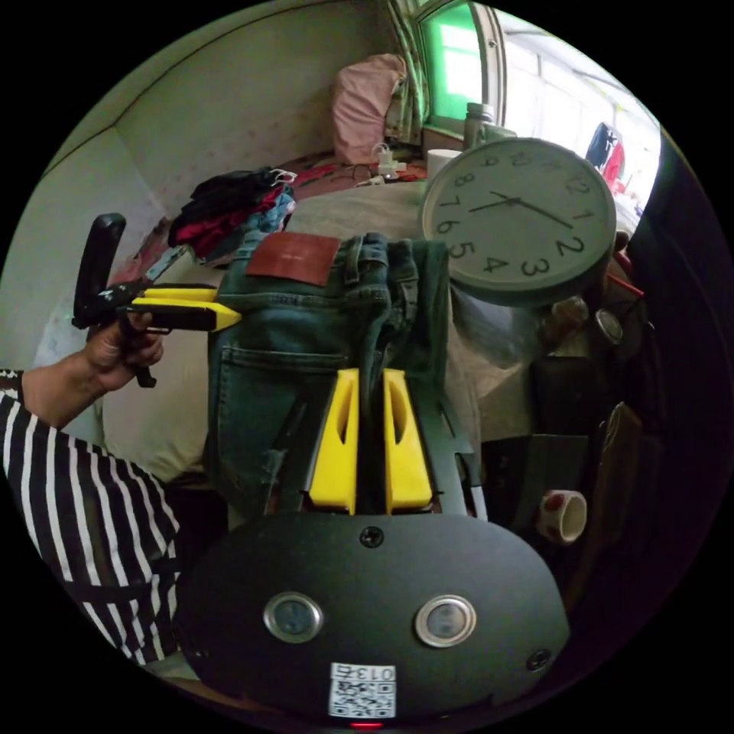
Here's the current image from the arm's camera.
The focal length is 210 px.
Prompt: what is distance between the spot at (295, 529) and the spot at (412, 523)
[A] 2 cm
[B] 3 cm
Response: B

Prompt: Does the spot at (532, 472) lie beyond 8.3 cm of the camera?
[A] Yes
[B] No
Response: A

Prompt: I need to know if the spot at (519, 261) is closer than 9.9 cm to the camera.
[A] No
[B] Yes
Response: A

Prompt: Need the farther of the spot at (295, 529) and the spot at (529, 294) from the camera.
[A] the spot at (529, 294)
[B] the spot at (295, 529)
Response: A

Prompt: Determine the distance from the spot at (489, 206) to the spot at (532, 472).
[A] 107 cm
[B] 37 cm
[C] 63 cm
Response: B

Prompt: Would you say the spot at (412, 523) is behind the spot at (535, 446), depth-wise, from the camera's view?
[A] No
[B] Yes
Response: A

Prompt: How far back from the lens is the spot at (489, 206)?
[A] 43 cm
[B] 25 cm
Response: B

